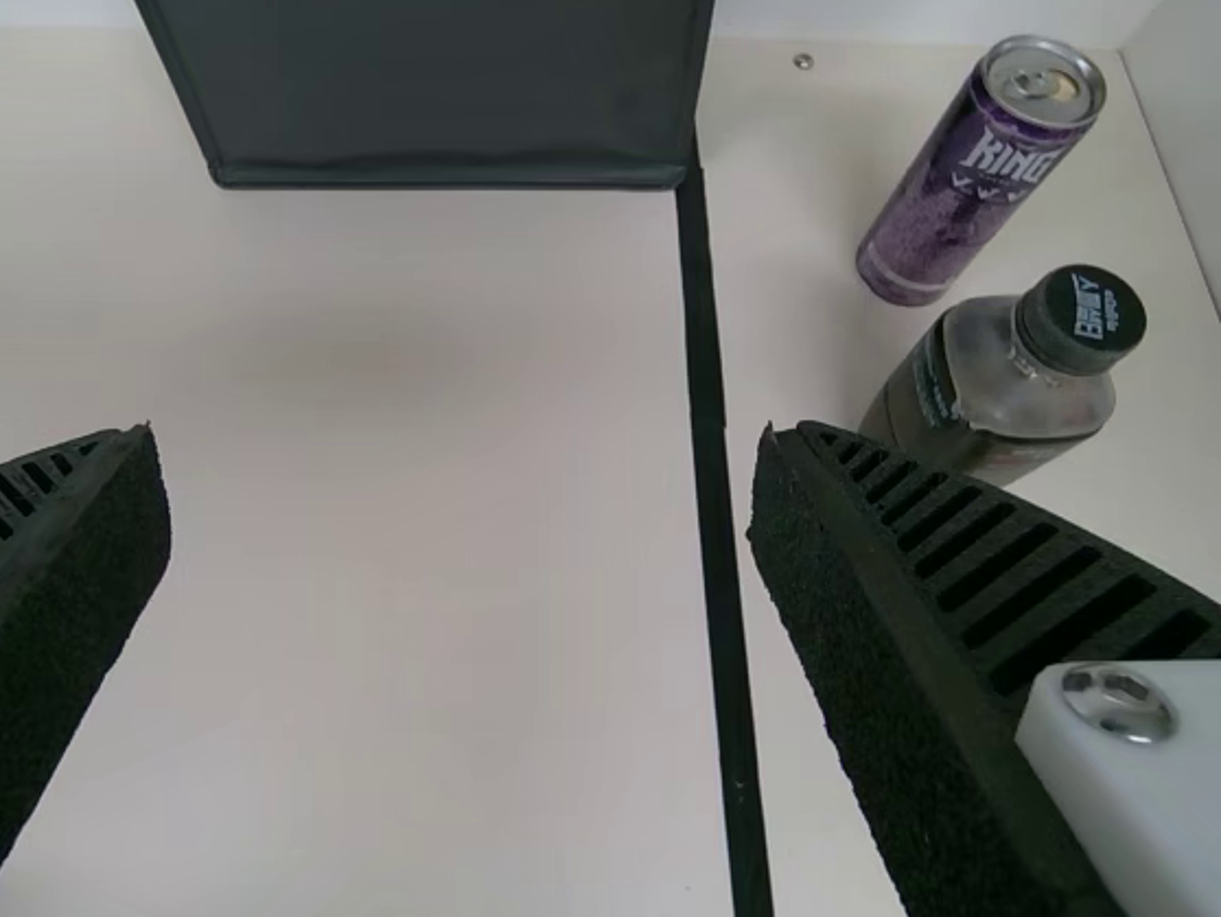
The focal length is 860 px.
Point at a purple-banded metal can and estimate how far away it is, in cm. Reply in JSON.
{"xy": [1029, 103], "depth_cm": 37.5}
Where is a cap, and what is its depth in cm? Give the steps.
Position in the image: (1082, 318)
Opposite edges: (1040, 360), (1122, 277)
Span in pixels = √((1122 - 1040)² + (360 - 277)²) = 117 px
Real span ≈ 4.4 cm
Distance from the camera = focal length · real span / span in pixels = 860 · 4.4 / 117 = 32.3 cm
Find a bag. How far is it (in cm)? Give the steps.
Position in the image: (373, 27)
Opposite edges: (149, 28), (707, 28)
Span in pixels = 707 - 149 = 558 px
Real span ≈ 27.9 cm
Distance from the camera = focal length · real span / span in pixels = 860 · 27.9 / 558 = 43.0 cm
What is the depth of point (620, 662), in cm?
41.7
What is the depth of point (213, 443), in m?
0.461
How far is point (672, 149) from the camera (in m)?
0.512
